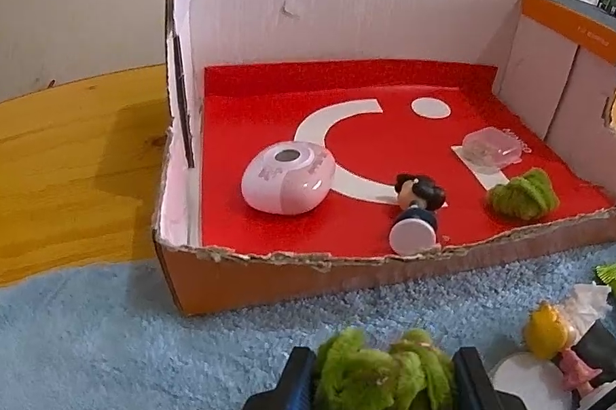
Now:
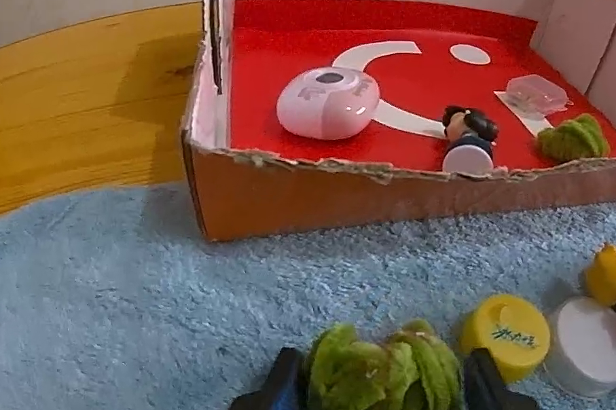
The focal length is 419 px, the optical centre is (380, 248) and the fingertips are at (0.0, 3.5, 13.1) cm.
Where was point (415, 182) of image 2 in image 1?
[352, 267]
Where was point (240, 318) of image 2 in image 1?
[213, 384]
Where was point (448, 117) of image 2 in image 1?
[400, 185]
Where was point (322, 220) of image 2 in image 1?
[282, 295]
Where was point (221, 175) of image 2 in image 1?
[187, 267]
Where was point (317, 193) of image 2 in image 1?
[271, 278]
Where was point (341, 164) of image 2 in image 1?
[287, 257]
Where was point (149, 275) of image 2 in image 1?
[135, 348]
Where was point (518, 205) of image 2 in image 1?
[466, 265]
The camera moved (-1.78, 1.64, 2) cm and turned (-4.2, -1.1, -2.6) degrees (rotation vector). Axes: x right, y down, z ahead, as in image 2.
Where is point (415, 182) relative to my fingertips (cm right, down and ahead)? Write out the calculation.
In image 1: (352, 267)
Lens distortion: small
Corrected for the turn = (352, 267) rotated by (4.2, 1.1, 2.6) degrees = (360, 235)
Parallax in x = 360 - 415 = -55 px
Pixels from centre = 360 - 380 = -20 px
Depth = (focal length · move right - pixels from centre · move ahead) / parallax = (419 · (-1.78) - (-20) · 2) / (-55) = (-745.82 - (-40)) / (-55) = -705.82 / (-55) = 12.8 cm
Right of the camera = (x - centre x) · depth / focal length = (415 - 380) · 12.8 / 419 = 1.1 cm
Down from the camera = (y - centre y) · depth / focal length = (182 - 248) · 12.8 / 419 = -2.0 cm
Offset = (right, down, depth) - fingertips = (1.1, -2.0, 12.8) - (0.0, 3.5, 13.1) = (1.1, -5.5, -0.3) cm
If I closed now, would that point be between the fingertips? no
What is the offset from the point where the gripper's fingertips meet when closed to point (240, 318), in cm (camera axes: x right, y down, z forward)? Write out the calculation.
In image 1: (213, 384)
Lens distortion: too large to triangulate
Depth ≈ 13.6 cm
Right of the camera ≈ -4.8 cm
Down from the camera ≈ 2.4 cm
Offset = (right, down, depth) - fingertips = (-4.8, 2.4, 13.6) - (0.0, 3.5, 13.1) = (-4.8, -1.1, 0.5) cm
If I closed now, would that point be between the fingertips? maybe
